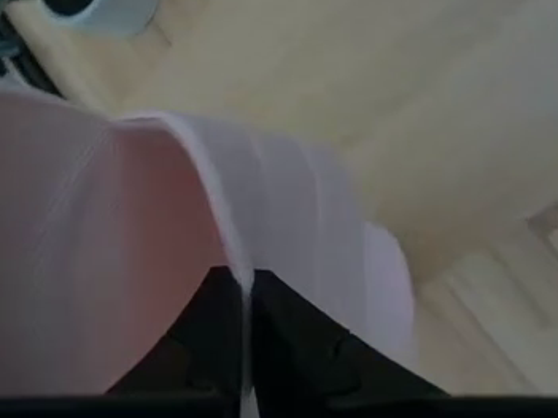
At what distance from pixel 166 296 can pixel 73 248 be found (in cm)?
2.9

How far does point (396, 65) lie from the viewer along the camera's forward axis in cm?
25.9

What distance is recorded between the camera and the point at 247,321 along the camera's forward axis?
0.296 ft

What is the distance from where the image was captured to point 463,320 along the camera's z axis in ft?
1.326

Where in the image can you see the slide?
(226, 240)

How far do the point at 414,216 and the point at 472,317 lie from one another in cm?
17.5

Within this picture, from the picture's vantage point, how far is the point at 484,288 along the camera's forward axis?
1.302 feet

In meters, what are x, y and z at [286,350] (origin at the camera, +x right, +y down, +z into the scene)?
(0.001, 0.020, 0.075)

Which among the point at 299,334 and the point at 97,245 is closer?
the point at 299,334

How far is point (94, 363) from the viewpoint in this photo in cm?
13.1

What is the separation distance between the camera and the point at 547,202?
0.243m

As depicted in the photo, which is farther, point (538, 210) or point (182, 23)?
point (182, 23)

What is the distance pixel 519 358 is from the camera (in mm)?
395

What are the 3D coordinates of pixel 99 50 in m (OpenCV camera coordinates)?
(-0.176, -0.156, 0.484)

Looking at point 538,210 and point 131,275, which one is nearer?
point 131,275

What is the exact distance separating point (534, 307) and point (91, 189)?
13.80 inches

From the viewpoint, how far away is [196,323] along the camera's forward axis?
0.250 ft
